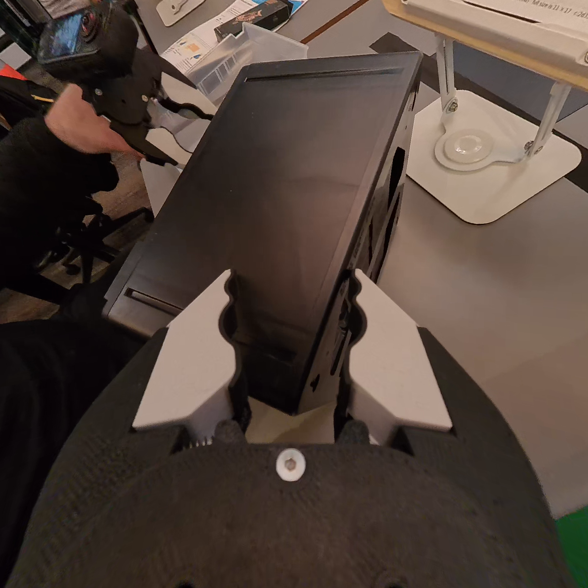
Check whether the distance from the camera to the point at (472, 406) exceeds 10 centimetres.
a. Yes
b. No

b

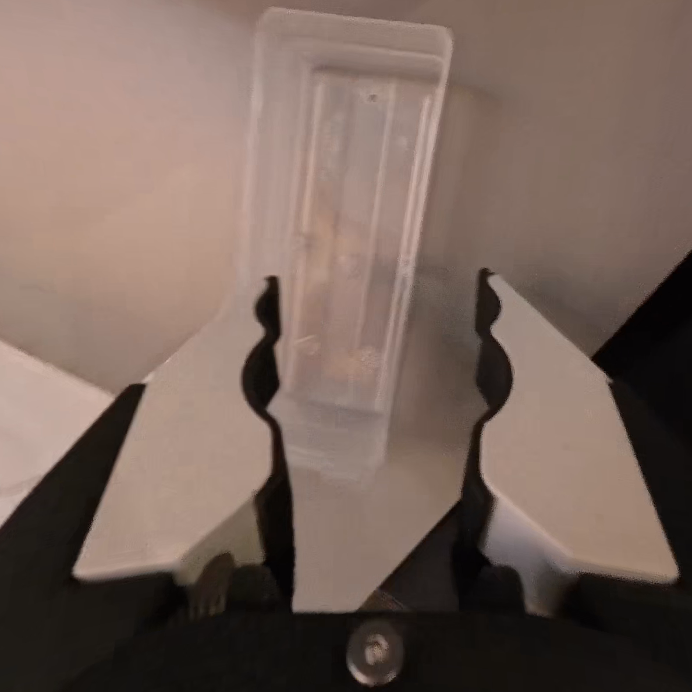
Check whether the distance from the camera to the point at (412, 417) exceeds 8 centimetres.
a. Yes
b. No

a

